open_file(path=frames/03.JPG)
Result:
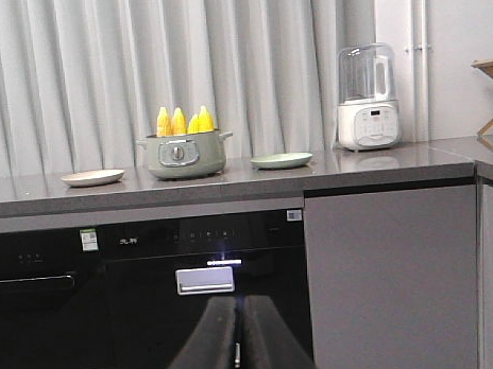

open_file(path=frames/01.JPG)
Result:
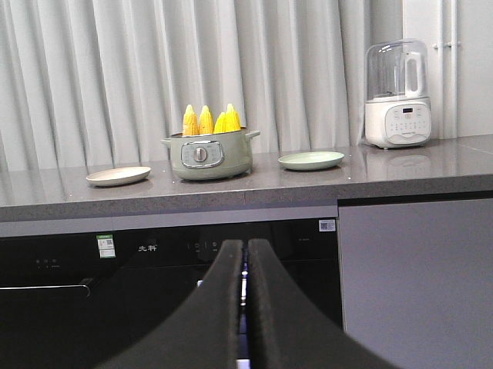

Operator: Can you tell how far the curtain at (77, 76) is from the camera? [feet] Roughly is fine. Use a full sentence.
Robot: The distance between the lens and the curtain at (77, 76) is 5 ft.
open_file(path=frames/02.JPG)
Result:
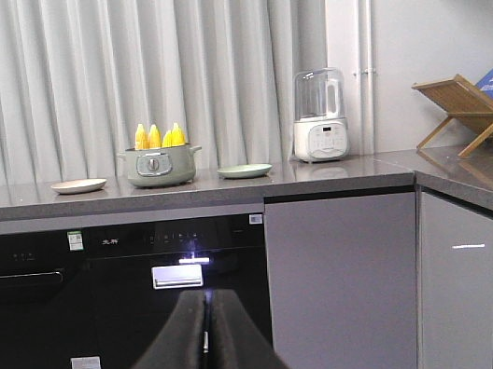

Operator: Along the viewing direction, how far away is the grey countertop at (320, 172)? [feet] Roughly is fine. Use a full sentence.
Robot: The camera is separated from the grey countertop at (320, 172) by 5 ft.
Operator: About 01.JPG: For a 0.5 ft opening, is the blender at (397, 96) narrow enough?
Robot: No
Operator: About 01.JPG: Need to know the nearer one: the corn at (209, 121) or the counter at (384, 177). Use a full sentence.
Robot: Comparing the corn at (209, 121) with the counter at (384, 177), the nearer to the camera is the counter.
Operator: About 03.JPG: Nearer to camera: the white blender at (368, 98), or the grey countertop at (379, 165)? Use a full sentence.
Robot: Of the white blender at (368, 98) and the grey countertop at (379, 165), the shallower in depth is the grey countertop.
